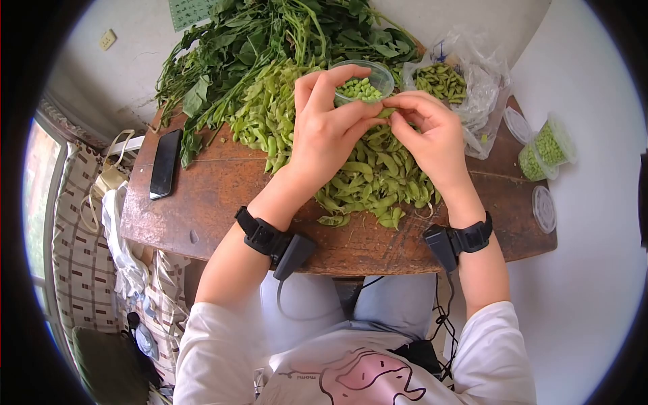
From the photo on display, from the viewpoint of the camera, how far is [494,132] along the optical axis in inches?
13.05

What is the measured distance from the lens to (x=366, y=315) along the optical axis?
45.4cm

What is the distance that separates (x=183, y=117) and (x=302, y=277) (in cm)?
50.3

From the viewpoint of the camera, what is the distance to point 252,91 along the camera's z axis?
317 mm

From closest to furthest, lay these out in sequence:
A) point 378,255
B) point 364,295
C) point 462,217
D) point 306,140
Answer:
point 306,140
point 462,217
point 378,255
point 364,295

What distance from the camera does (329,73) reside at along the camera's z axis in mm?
166

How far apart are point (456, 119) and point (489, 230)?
0.149 meters

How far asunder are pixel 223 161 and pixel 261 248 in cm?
19.8

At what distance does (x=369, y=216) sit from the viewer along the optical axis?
0.305 meters

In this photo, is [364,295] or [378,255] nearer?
[378,255]

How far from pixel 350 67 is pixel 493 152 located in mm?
382

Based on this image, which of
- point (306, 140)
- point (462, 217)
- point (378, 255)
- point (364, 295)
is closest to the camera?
point (306, 140)

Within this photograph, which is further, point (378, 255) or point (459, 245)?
point (378, 255)

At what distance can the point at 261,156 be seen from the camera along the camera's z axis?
0.329 metres

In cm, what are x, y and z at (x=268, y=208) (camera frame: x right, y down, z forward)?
(-8.0, 0.9, 22.8)

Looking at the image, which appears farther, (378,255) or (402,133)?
(378,255)

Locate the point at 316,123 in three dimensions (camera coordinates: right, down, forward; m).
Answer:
(-0.021, -0.073, 0.186)

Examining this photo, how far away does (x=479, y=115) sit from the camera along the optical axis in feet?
1.121

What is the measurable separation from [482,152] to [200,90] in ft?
1.894

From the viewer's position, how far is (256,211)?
0.770 feet

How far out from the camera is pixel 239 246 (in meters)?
0.224

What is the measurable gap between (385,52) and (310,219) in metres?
0.369

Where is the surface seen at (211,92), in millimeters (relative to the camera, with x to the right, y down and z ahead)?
(-280, -240, 348)
